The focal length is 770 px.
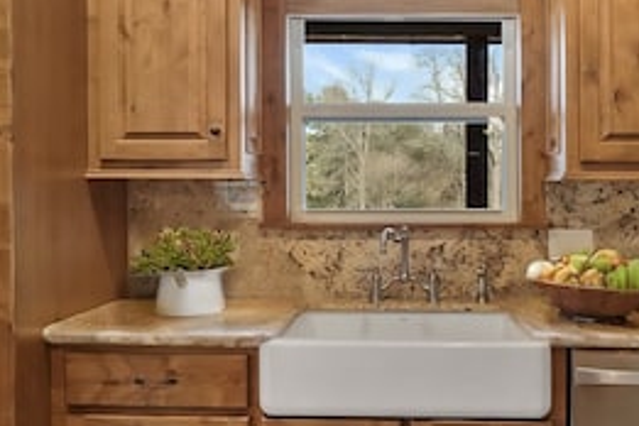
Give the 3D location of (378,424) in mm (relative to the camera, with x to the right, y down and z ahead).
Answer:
(177, 618, 2231)

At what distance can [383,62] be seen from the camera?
298 centimetres

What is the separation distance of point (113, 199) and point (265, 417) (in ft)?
3.61

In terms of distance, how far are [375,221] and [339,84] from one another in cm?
55

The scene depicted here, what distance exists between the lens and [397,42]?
9.74 feet

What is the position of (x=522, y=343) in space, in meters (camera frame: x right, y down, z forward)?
(0.59, 0.38, 2.19)

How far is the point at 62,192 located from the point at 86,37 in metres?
0.55

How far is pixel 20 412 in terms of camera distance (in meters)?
2.16

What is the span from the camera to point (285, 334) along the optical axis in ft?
7.84

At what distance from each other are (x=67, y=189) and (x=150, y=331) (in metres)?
0.55

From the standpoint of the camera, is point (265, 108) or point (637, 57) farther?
point (265, 108)

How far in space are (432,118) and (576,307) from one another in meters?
0.95

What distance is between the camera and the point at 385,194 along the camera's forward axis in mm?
2995

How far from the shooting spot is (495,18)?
114 inches

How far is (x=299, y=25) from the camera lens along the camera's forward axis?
3000 millimetres

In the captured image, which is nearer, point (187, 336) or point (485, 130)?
point (187, 336)

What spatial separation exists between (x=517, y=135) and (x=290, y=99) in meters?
0.89

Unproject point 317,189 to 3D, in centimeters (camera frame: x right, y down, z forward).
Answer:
(0, -9, 302)

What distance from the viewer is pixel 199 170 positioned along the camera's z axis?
2.63 metres

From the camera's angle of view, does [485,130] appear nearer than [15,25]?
No

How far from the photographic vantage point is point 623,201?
2828 millimetres
